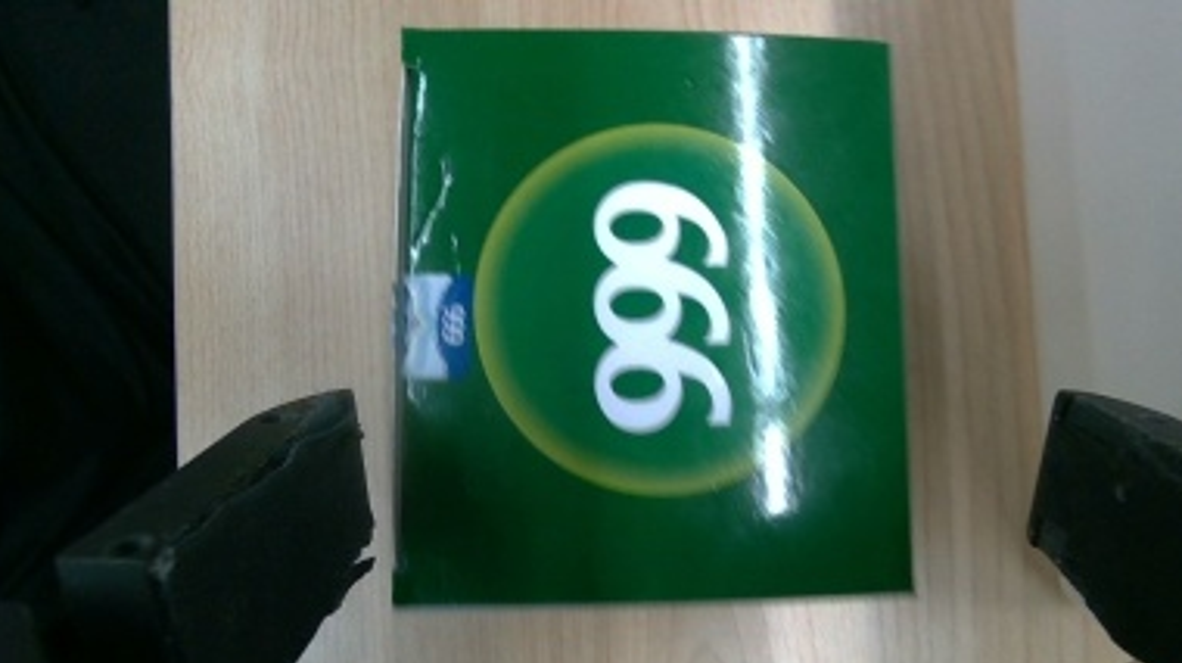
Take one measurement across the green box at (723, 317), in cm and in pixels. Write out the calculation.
Physical size ≈ 7.4 cm
Opposite edges: (399, 317), (900, 317)
Apparent size = 900 - 399 = 501 px
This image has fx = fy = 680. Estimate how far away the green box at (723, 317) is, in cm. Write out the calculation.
Depth = focal length * physical size / apparent size = 680 * 7.4 / 501 = 10.0 cm
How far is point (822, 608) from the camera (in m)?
0.171
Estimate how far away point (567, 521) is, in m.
0.096
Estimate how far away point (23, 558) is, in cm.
25.4
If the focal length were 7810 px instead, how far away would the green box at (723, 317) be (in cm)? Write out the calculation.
Depth = focal length * physical size / apparent size = 7810 * 7.4 / 501 = 115.4 cm
